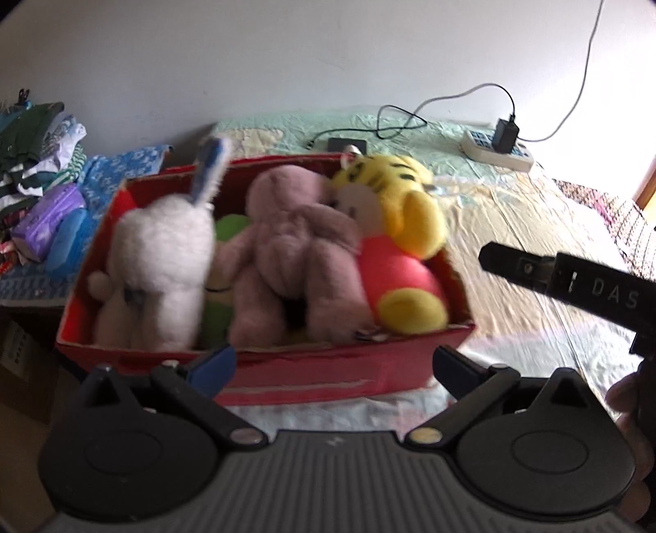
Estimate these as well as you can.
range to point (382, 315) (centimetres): 17
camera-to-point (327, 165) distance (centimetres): 28
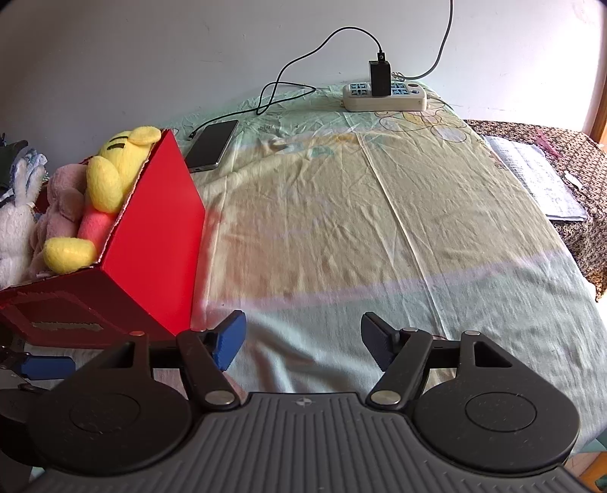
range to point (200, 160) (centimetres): 43
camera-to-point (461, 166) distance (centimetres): 36
